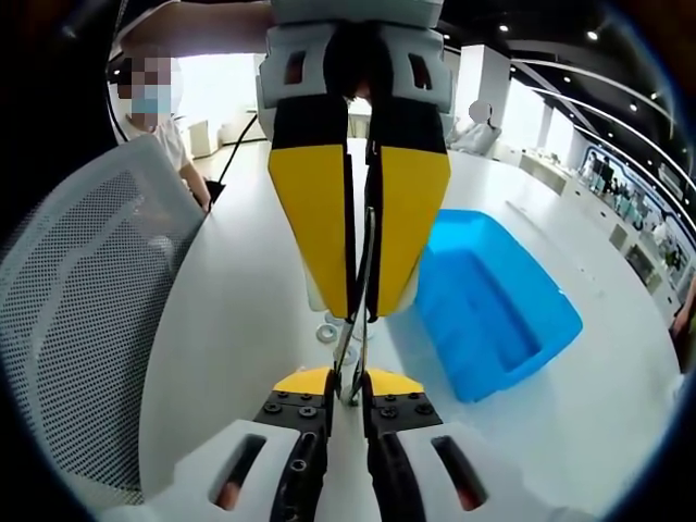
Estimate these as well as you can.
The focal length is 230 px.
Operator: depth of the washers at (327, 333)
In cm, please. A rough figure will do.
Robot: 16
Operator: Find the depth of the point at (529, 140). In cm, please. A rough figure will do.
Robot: 308
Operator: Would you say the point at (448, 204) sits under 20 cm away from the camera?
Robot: no
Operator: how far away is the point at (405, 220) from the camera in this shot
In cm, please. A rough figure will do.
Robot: 6
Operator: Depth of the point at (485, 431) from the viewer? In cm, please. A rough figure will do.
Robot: 10
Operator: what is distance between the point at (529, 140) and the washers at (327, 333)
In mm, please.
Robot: 5324
